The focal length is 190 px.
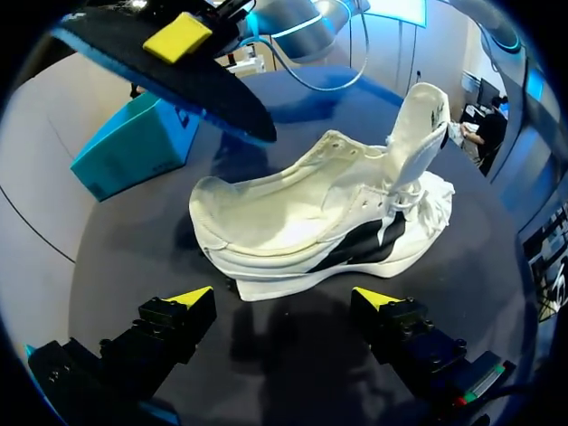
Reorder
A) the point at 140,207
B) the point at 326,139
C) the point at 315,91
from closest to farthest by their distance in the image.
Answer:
the point at 326,139 → the point at 140,207 → the point at 315,91

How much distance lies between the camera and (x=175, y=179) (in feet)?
1.030

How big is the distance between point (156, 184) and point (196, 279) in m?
0.235

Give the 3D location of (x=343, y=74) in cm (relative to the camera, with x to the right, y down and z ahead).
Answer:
(24.6, -58.1, 61.9)

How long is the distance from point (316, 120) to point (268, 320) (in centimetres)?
37.8

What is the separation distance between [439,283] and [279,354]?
0.197m

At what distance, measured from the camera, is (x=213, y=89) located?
7.5 cm

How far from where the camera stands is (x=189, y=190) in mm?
290

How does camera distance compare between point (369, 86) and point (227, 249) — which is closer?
point (227, 249)

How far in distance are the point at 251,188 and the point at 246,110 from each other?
6.8 cm

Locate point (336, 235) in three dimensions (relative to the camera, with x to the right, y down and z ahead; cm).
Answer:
(3.3, 1.4, 11.8)

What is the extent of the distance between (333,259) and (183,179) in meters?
0.296

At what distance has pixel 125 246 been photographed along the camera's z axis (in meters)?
0.238

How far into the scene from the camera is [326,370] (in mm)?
132

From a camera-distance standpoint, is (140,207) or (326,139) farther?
(140,207)

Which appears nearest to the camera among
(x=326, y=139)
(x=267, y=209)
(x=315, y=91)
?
(x=326, y=139)

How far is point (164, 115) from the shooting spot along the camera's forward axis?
258 mm

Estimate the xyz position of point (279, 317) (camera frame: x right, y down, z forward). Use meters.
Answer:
(-0.004, 0.103, 0.170)

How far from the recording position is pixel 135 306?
179 mm

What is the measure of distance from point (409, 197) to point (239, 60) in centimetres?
204.2

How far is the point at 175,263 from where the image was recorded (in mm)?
215

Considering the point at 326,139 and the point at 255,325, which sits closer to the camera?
the point at 326,139

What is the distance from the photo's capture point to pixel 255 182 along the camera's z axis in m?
0.150
